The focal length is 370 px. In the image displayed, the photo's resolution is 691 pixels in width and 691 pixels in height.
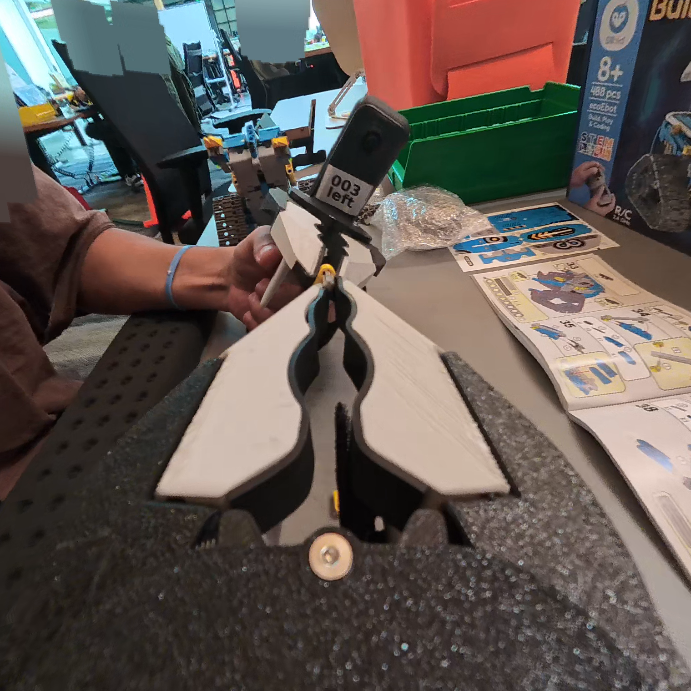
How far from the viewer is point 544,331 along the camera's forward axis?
305 mm

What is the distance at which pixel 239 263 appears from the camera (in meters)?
0.296

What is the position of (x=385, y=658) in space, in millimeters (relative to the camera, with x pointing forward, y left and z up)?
(45, -4, -36)

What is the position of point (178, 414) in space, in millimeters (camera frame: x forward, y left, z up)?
(79, 36, -14)

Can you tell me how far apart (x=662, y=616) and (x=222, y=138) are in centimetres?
49.0

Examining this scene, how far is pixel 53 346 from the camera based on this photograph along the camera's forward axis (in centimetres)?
164.4

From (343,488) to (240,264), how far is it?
18.7 cm

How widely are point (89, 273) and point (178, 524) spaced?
41.9 centimetres

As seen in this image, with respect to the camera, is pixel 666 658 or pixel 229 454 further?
pixel 229 454

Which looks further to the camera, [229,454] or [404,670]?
[229,454]

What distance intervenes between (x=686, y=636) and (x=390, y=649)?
21.6 cm

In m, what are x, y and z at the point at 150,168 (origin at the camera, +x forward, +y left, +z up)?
(1.049, 0.589, 0.537)

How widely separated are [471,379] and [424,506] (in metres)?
0.035

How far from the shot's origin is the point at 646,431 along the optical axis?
23.3 centimetres

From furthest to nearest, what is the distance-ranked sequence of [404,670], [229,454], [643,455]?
[643,455] > [229,454] > [404,670]

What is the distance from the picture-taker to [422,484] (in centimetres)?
6.7

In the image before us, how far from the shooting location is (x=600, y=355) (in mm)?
276

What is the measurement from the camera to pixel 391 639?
1.83 inches

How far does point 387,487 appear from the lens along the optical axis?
7.1 centimetres

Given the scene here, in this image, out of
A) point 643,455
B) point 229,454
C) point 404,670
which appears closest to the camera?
point 404,670

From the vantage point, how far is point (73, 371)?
149.2cm

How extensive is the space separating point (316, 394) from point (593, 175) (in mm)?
426
